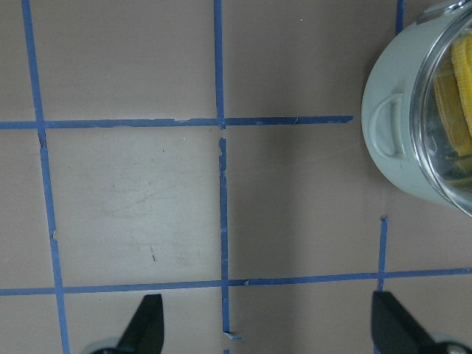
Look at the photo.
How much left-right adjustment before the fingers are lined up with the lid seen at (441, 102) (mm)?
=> 256 millimetres to the right
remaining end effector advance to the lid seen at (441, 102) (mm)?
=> 303 millimetres
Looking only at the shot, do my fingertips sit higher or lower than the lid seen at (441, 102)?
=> lower
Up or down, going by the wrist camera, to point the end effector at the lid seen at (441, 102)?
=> up
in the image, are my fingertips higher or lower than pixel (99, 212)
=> lower
